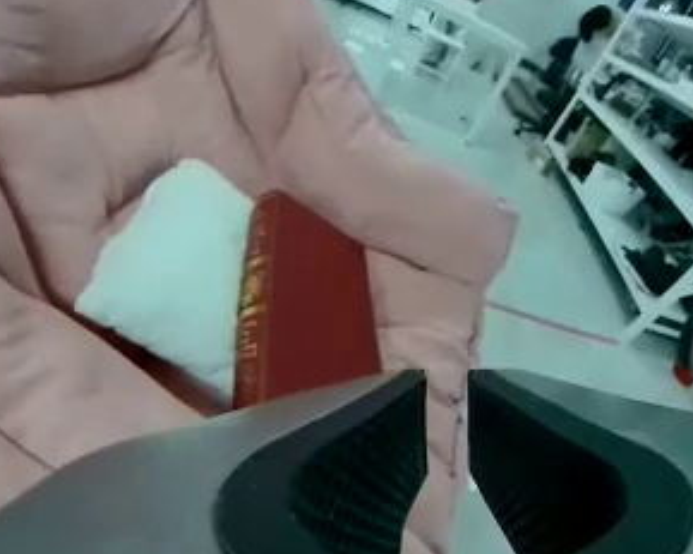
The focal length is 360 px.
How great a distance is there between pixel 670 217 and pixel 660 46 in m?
1.475

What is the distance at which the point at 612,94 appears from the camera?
6.998ft

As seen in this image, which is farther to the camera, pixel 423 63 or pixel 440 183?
pixel 423 63

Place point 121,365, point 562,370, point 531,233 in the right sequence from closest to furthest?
1. point 121,365
2. point 562,370
3. point 531,233

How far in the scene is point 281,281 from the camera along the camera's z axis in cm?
37.9

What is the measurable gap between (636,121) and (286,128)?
3069 mm

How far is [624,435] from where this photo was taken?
0.199 feet

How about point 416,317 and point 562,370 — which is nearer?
point 416,317

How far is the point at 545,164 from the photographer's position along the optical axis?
7.110 feet

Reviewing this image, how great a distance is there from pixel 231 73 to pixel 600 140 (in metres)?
2.504

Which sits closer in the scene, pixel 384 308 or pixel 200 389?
pixel 200 389

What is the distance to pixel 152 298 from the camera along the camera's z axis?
0.329 meters

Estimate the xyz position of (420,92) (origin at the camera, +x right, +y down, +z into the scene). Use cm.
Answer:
(55.0, -145.6, 257.1)

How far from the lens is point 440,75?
2.926 meters

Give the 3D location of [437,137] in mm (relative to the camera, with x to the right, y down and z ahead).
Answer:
(560, -877, 2120)

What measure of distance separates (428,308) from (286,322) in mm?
240

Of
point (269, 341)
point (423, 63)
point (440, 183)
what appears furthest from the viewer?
point (423, 63)

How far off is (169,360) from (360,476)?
30.5cm

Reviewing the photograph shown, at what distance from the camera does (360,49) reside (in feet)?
9.558

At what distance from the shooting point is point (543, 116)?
265.6 cm

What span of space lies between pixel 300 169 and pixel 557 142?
258.6 cm

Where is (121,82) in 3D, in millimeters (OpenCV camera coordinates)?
(-269, -204, 361)

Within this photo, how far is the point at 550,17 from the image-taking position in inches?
136.08
